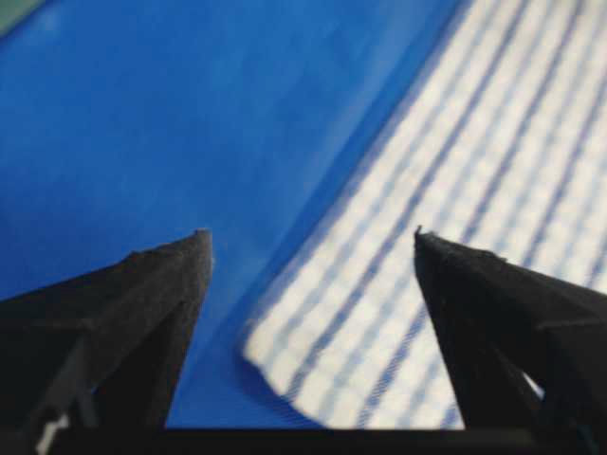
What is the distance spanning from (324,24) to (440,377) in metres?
0.192

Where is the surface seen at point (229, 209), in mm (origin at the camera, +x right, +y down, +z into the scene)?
(-29, -6, 272)

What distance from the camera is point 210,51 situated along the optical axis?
12.28 inches

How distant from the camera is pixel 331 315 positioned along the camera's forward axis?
251mm

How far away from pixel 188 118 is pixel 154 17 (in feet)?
0.225

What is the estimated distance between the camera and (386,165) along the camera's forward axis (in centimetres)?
28.4

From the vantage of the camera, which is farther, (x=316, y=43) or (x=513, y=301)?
(x=316, y=43)

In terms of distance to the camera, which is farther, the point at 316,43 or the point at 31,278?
the point at 316,43

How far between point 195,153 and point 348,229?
8.1cm

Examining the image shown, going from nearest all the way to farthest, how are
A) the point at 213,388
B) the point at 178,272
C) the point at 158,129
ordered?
1. the point at 178,272
2. the point at 213,388
3. the point at 158,129

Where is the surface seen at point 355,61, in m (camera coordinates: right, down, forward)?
(0.032, -0.084, 0.312)

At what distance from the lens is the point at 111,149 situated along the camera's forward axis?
0.283 meters

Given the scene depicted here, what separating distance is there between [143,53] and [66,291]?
0.773 feet

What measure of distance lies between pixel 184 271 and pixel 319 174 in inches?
6.19

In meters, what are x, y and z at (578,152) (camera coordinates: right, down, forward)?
(0.137, -0.034, 0.290)

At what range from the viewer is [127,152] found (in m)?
0.283

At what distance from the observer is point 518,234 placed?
0.883 ft

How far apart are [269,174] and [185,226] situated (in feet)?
0.150

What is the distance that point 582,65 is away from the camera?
0.315 m

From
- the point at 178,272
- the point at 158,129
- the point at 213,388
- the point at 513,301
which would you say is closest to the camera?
the point at 513,301

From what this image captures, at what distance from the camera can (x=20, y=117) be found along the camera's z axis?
28.7 cm

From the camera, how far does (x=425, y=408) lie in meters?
0.234

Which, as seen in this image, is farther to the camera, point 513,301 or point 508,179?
point 508,179
